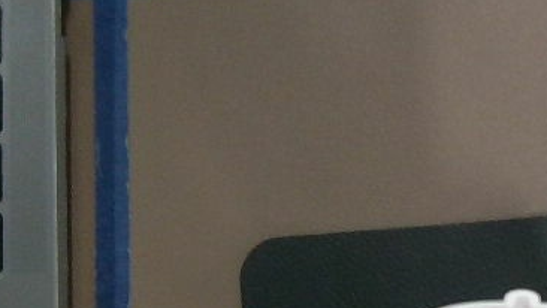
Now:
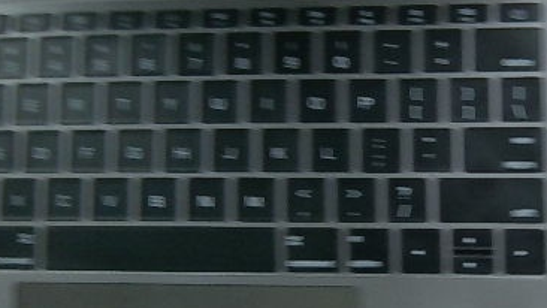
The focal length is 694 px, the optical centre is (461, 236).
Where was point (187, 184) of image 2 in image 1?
out of view
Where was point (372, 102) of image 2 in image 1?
out of view
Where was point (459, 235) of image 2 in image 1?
out of view
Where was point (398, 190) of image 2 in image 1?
out of view
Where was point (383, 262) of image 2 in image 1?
out of view
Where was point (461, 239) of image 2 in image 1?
out of view
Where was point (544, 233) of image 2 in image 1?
out of view
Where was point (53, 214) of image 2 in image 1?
out of view
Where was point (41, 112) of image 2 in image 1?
out of view
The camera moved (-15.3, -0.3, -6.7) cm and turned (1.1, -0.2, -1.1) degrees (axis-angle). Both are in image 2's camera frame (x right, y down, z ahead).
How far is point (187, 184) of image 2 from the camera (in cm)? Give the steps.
In image 1: out of view, so can't triangulate
Depth ≈ 26.8 cm
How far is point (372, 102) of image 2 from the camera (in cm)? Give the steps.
In image 1: out of view, so can't triangulate
Depth ≈ 26.4 cm
